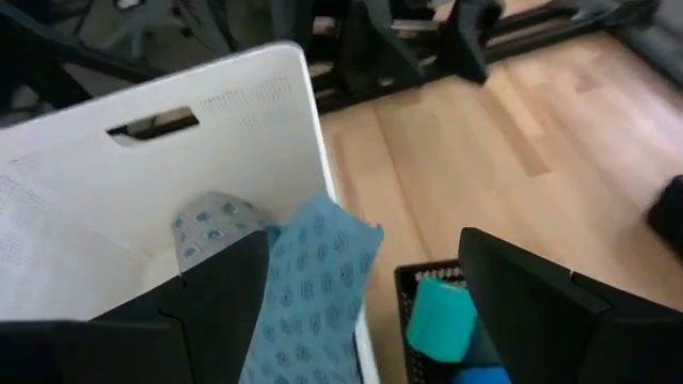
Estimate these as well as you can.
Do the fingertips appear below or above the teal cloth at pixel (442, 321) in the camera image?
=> Above
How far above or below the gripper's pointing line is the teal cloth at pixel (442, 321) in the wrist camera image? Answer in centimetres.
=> 12.6 cm down
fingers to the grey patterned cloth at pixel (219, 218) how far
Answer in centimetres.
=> About 29.0 cm
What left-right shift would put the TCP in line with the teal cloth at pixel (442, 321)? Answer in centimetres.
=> 6.4 cm to the right
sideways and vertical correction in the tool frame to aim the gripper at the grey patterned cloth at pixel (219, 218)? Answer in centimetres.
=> 13.9 cm to the left, 10.0 cm down
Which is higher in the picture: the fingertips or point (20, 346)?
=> The fingertips
